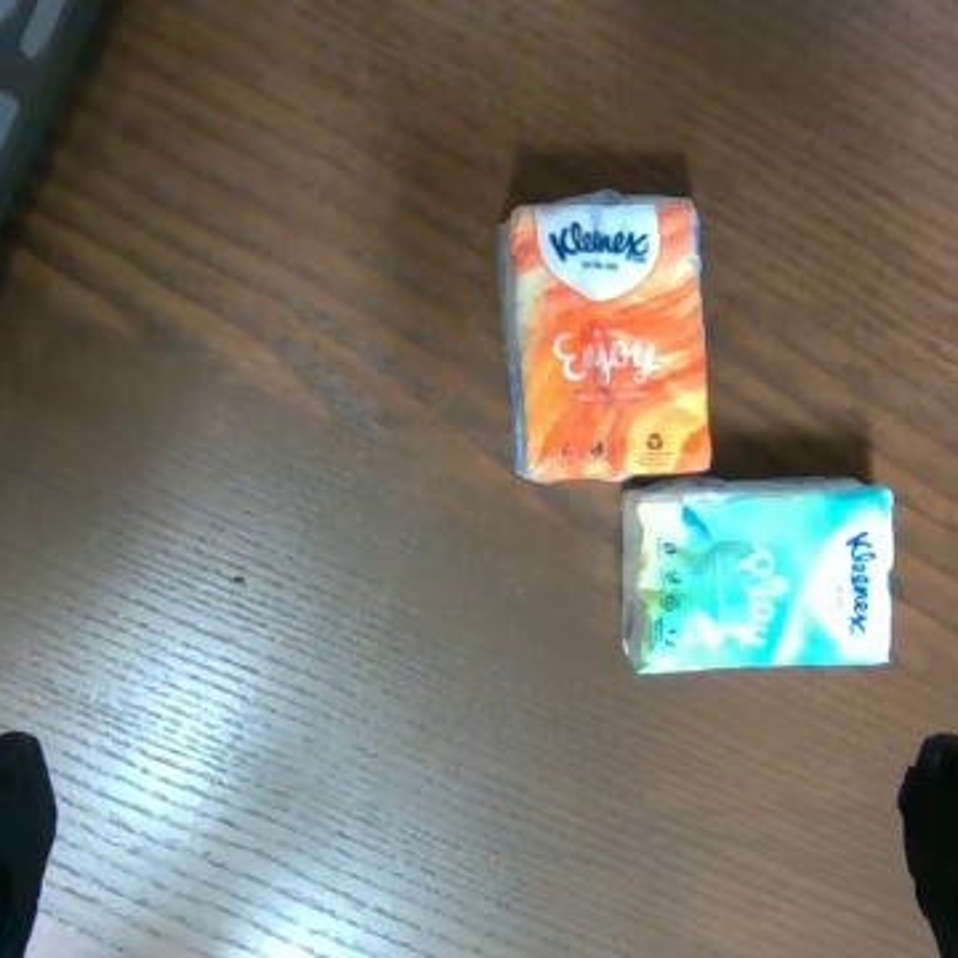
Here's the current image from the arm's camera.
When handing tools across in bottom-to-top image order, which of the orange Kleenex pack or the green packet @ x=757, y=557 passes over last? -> the orange Kleenex pack
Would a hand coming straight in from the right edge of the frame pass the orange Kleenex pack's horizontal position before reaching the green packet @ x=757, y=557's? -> no
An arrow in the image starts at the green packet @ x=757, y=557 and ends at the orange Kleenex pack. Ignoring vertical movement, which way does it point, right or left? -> left
